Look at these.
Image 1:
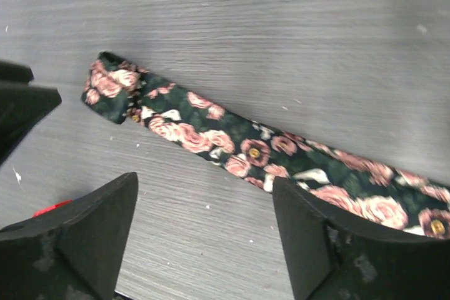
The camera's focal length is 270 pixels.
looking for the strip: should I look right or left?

right

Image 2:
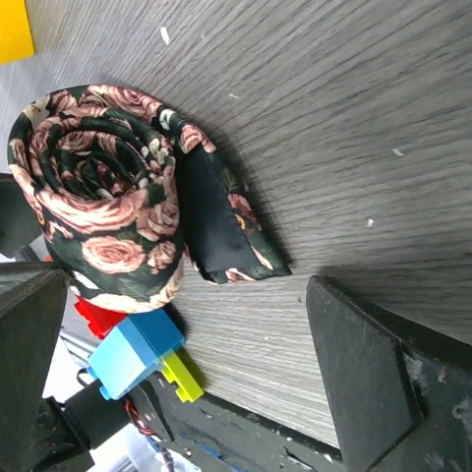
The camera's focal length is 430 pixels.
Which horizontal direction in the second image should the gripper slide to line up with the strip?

left

